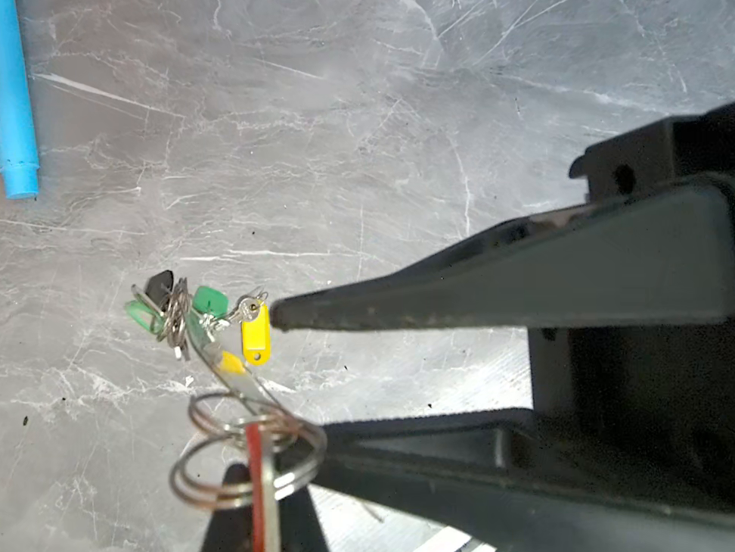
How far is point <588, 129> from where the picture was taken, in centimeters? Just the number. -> 50.1
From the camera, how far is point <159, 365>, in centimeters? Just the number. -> 39.7
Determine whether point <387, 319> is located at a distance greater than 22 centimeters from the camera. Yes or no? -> no
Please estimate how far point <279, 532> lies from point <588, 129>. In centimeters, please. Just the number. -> 49.9
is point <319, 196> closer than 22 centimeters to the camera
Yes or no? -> no
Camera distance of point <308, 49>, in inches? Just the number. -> 17.1
